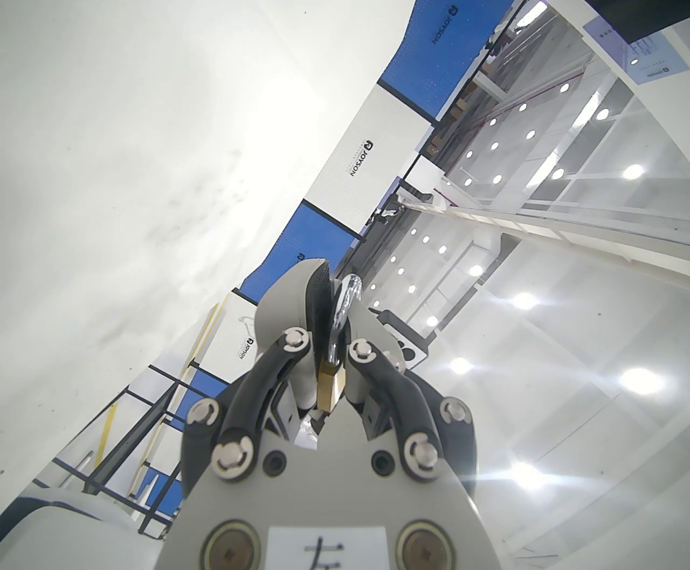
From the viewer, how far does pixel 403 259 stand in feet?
22.493

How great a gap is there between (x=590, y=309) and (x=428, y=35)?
407.3 cm

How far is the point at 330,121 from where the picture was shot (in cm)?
37.4

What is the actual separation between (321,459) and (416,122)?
10.626 feet

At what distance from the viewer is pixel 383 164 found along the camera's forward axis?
110.36 inches

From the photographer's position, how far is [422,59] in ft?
8.034

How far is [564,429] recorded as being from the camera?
10.880 feet

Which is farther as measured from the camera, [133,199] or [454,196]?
[454,196]

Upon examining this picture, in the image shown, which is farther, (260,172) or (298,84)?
(260,172)

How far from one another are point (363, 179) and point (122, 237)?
118.46 inches

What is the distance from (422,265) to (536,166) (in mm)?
2914

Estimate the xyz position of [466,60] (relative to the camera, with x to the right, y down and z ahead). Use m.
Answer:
(1.297, -2.227, 2.404)

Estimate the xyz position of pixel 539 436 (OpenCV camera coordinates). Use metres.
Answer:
(2.947, 2.180, 3.515)

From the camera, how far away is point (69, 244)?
0.098 m

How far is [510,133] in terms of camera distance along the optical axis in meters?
5.212

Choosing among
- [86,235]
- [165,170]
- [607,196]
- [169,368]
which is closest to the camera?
[86,235]

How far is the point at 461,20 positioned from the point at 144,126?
3.564 meters

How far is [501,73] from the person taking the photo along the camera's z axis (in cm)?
571.0

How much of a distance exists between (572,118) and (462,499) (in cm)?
622.8

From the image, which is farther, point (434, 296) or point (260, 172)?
point (434, 296)

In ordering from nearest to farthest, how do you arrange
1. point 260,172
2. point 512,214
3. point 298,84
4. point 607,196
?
point 298,84
point 260,172
point 607,196
point 512,214

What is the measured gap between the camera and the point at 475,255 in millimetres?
5271

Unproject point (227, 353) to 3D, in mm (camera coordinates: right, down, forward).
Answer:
(-1639, 1033, 3889)
